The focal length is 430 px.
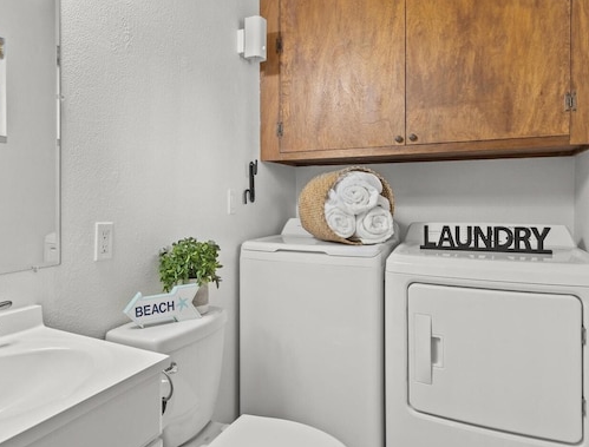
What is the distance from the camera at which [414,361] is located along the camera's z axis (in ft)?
5.47

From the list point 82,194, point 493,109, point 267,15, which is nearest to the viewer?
point 82,194

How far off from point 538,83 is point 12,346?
77.3 inches

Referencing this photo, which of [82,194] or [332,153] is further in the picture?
[332,153]

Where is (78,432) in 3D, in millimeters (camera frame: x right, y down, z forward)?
(-392, 378, 772)

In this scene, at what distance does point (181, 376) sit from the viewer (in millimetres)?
1282

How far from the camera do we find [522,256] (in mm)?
1704

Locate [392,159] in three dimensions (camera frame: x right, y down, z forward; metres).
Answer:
(0.50, -0.33, 2.23)

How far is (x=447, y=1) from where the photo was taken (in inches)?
71.7

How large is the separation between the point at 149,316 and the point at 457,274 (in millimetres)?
1075

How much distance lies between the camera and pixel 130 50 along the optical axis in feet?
4.49

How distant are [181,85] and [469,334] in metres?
1.39

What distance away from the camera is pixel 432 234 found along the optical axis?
7.25 feet

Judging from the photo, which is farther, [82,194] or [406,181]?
[406,181]

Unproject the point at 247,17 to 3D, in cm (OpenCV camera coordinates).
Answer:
(-23, -100, 204)

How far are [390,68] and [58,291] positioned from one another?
5.21 feet

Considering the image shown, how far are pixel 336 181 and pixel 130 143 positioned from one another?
853 millimetres

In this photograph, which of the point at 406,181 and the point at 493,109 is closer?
the point at 493,109

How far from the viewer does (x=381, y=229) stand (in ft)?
6.03

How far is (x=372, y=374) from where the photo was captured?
68.5 inches

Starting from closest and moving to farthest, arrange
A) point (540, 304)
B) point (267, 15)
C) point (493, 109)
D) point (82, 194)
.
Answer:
1. point (82, 194)
2. point (540, 304)
3. point (493, 109)
4. point (267, 15)

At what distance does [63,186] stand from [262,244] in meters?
0.92

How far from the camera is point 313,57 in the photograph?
2065mm
